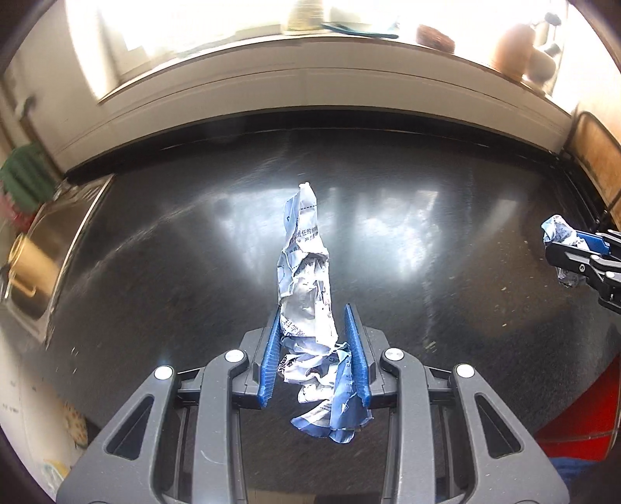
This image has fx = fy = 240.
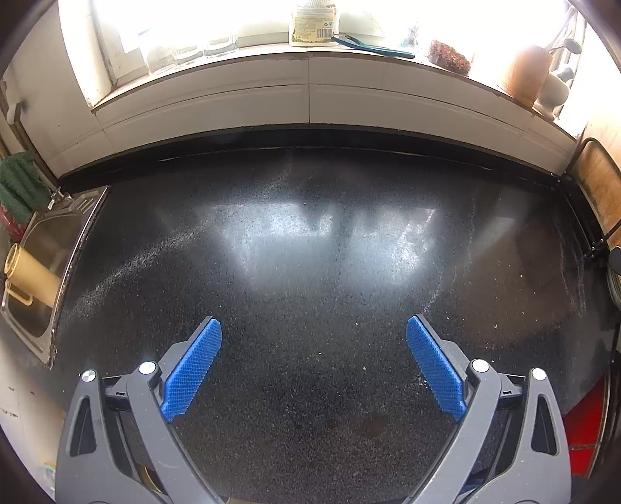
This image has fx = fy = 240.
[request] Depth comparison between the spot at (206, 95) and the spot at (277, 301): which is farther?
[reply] the spot at (206, 95)
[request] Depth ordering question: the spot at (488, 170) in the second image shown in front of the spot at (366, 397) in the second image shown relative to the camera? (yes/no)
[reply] no
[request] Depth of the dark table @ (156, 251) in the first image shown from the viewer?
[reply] 10 inches
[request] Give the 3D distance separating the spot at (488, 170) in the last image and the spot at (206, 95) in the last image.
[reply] 22 inches
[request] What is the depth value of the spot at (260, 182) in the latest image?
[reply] 14 inches
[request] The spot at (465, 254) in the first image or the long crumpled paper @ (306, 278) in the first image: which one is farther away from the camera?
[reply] the spot at (465, 254) in the first image
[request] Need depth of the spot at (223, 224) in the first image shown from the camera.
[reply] 11 inches
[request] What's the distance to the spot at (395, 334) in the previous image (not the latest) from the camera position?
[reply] 8 inches
